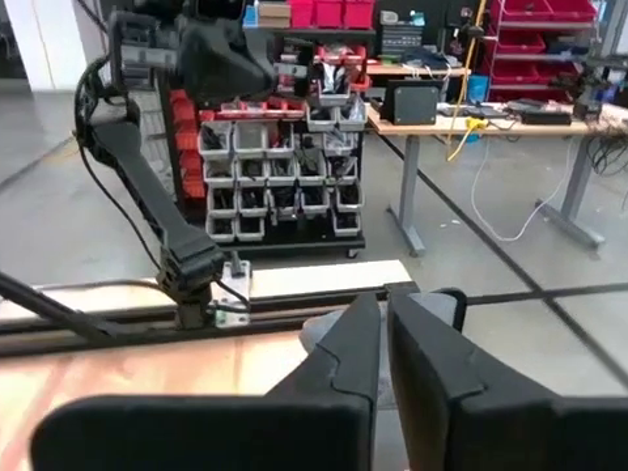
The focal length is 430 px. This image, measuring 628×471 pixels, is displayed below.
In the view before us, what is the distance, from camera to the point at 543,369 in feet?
5.639

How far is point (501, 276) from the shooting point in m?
2.353

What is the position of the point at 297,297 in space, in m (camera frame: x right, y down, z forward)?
(-0.027, 0.108, 0.736)

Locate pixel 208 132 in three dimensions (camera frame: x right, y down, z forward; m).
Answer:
(-0.544, -0.535, 2.228)

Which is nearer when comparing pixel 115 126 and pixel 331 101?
pixel 115 126

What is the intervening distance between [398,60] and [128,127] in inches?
175.36

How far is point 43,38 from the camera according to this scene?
17.042 feet

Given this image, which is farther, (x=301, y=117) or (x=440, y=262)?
(x=440, y=262)

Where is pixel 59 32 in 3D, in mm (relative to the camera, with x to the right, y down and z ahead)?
(-3034, -2434, 5183)

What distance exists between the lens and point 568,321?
78.72 inches

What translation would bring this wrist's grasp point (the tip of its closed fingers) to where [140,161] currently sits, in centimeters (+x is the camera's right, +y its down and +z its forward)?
(-27.8, -13.1, 54.4)

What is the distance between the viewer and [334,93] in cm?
209.7

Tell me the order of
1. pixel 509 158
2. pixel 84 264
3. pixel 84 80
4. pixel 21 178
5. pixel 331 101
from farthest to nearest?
pixel 509 158
pixel 21 178
pixel 84 264
pixel 331 101
pixel 84 80

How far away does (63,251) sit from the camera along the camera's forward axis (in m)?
2.571

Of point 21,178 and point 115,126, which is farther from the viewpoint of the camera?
point 21,178

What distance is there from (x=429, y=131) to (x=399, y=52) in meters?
2.917

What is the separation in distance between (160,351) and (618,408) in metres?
0.691

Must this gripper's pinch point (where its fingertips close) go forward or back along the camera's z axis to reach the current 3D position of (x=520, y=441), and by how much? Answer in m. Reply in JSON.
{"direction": "back", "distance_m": 0.068}

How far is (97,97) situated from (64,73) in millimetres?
5791

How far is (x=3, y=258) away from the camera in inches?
99.15

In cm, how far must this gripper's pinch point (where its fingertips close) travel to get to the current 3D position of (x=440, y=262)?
250.3

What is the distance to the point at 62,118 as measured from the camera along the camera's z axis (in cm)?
512.6

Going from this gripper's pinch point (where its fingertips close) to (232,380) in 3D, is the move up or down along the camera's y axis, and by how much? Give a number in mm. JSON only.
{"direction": "down", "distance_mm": 185}

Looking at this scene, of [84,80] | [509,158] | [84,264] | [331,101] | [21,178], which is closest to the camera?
[84,80]

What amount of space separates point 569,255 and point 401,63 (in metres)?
2.890

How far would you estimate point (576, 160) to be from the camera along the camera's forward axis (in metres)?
2.660

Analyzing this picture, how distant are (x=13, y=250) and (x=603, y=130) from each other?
3507 millimetres
